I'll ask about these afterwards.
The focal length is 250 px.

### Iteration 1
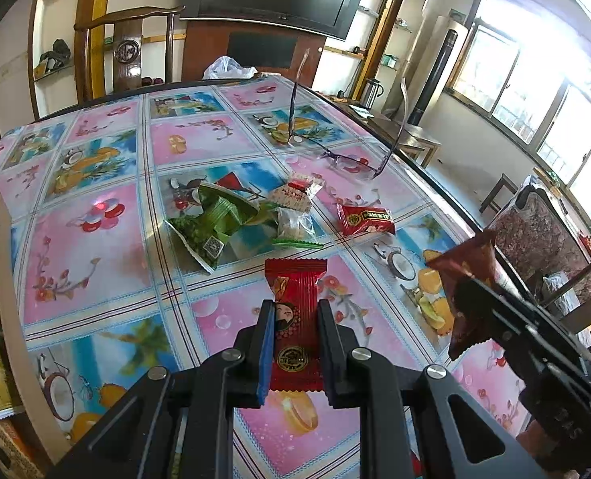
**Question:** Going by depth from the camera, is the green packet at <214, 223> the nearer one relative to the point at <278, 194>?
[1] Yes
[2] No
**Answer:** 1


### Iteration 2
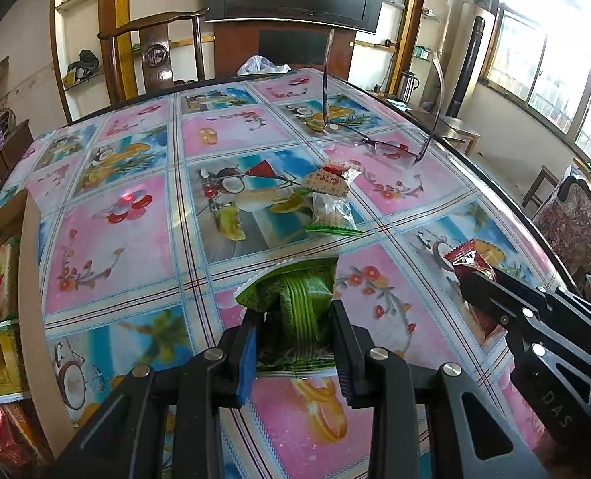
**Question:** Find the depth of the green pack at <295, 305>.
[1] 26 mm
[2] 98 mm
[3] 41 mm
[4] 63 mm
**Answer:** 2

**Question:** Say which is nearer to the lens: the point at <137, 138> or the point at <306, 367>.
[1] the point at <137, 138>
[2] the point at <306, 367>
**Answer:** 2

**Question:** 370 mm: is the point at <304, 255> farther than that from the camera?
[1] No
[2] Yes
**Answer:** 1

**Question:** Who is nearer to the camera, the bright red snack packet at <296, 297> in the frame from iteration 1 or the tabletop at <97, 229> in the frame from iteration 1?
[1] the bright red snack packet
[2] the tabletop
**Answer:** 1

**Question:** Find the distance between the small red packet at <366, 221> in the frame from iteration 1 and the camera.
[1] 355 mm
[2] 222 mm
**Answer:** 2

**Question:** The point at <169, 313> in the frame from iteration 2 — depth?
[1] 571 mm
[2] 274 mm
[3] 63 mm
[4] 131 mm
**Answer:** 4

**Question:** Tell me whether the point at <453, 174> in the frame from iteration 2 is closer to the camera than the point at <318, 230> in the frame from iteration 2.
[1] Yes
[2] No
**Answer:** 2

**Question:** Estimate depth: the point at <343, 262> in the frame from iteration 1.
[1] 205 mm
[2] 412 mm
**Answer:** 1

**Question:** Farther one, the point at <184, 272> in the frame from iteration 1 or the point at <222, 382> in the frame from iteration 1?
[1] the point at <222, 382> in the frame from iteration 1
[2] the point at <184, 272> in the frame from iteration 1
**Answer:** 2

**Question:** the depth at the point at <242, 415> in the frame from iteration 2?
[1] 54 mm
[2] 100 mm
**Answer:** 2

